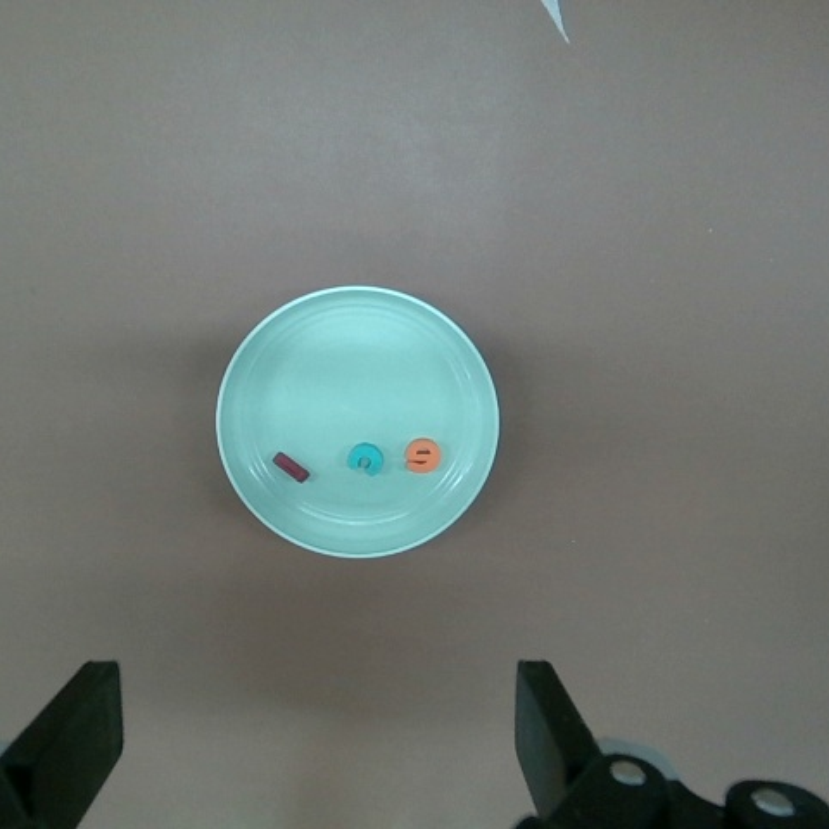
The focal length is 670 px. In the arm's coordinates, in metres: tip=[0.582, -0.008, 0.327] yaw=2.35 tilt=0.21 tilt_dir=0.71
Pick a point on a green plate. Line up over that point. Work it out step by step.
Green plate: pixel (348, 367)
Spot straight below the gripper: (354, 372)
Gap right in the picture ≈ -0.004 m
Gap up in the picture ≈ 0.004 m
Picture right, in the arm's axes = (cos(yaw), sin(yaw)) = (cos(2.35), sin(2.35)) = (-0.703, 0.711)
Picture up, in the arm's axes = (-sin(yaw), cos(yaw)) = (-0.711, -0.703)
Move = gap right × picture right + gap up × picture up = -0.004 × (-0.703, 0.711) + 0.004 × (-0.711, -0.703) = (0.000, -0.006) m
New position = tip + move = (0.582, -0.008) + (0.000, -0.006) = (0.582, -0.014) m
Length of the move = √(0.000² + (-0.006)²) = 0.006 m
Lined up before moving (within 0.02 m)? 0.006 < 0.02, so yes
